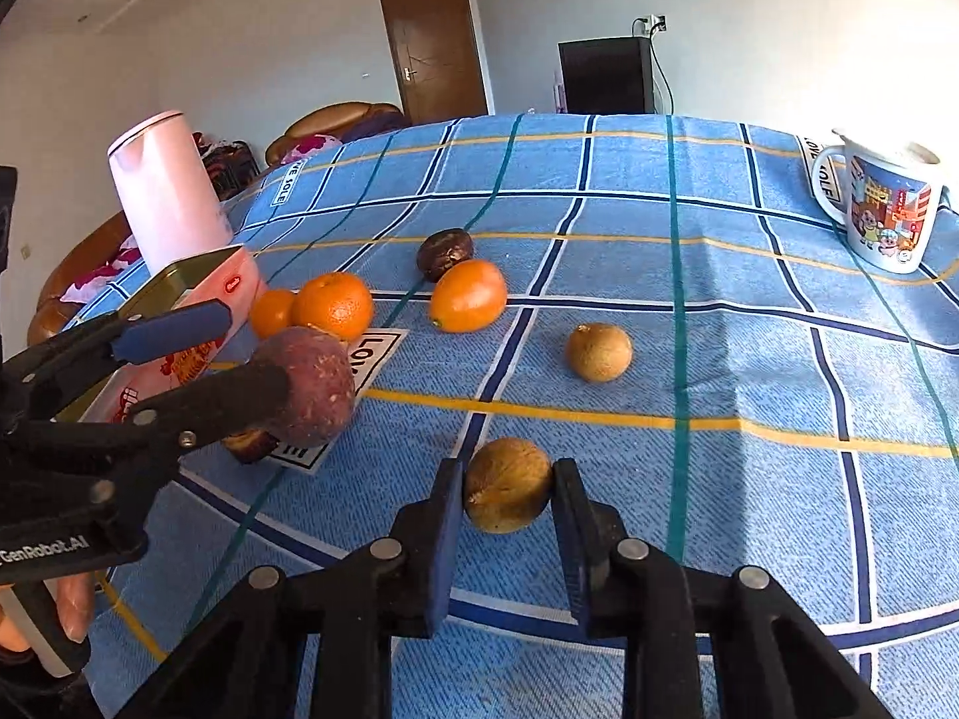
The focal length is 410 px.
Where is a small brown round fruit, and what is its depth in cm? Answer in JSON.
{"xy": [509, 484], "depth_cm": 10.8}
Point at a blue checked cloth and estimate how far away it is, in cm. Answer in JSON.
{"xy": [732, 373], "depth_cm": 15.4}
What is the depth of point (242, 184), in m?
3.014
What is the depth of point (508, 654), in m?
0.093
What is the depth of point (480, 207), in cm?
32.9
